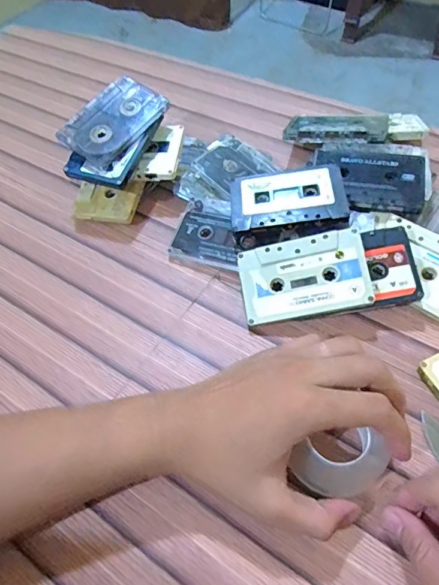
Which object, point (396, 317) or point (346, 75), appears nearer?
point (396, 317)

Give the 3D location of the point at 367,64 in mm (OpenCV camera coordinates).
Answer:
(672, -1037, 2022)

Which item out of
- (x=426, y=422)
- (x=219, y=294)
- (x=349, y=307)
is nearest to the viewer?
(x=426, y=422)

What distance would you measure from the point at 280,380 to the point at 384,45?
7.385 feet

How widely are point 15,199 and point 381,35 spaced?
2209mm

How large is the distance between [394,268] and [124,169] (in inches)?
10.05

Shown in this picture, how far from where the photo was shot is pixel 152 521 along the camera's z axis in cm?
28.5

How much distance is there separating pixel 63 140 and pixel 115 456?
1.002 feet

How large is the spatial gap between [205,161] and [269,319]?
189mm

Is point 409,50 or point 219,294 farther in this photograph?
point 409,50

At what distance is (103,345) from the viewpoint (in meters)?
0.36

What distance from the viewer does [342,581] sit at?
0.849 ft

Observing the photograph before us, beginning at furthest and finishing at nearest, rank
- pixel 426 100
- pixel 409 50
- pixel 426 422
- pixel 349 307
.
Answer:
1. pixel 409 50
2. pixel 426 100
3. pixel 349 307
4. pixel 426 422

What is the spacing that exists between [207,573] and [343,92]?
206.3 cm

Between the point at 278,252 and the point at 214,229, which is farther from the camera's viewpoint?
the point at 214,229

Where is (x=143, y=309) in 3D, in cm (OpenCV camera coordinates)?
(-6.6, 1.5, 38.4)

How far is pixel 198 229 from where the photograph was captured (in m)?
0.41

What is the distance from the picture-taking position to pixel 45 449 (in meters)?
0.26

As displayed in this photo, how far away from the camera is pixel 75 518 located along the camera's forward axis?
11.34 inches

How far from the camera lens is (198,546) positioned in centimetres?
27.5

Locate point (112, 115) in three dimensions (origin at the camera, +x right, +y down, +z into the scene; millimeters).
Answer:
(-105, -174, 436)

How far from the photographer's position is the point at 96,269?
1.376ft

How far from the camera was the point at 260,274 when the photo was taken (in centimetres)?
36.7
